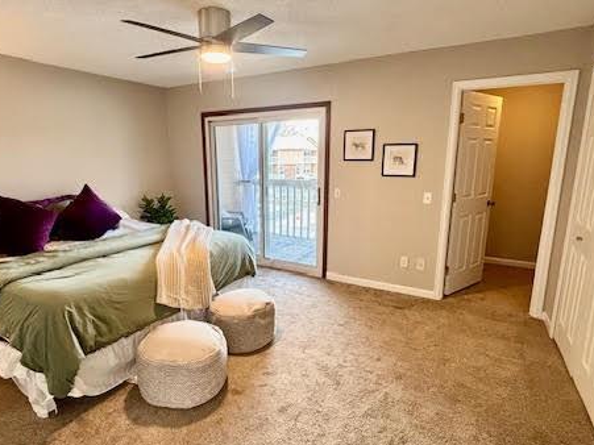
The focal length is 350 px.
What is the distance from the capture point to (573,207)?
9.28 feet

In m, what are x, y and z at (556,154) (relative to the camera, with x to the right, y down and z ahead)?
(2.13, -0.56, 3.03)

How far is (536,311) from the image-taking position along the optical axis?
10.8ft

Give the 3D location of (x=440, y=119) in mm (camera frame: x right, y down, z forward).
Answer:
(1336, -974, 3375)

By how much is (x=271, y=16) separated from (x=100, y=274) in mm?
2104

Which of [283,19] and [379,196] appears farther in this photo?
[379,196]

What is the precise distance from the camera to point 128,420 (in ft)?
6.29

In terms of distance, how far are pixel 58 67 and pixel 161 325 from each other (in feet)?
10.3

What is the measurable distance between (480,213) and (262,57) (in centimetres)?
281

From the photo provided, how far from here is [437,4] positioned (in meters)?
2.32

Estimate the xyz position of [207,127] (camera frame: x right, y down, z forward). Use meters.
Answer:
(-1.23, -1.29, 4.63)

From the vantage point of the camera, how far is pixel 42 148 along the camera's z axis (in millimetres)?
3489

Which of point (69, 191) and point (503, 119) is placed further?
point (503, 119)

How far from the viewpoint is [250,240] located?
4.85 meters

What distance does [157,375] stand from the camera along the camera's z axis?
196 cm

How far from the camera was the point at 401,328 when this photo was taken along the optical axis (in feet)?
9.98

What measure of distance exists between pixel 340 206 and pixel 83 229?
2648mm

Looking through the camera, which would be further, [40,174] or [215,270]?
[40,174]

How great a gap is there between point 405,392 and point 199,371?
128cm

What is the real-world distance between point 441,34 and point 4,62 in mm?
3954

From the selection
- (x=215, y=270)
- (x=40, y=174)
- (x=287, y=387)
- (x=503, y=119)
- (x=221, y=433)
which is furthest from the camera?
(x=503, y=119)

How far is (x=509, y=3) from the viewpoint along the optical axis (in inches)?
91.5

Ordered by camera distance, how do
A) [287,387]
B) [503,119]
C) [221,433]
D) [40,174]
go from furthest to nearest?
[503,119] > [40,174] > [287,387] > [221,433]
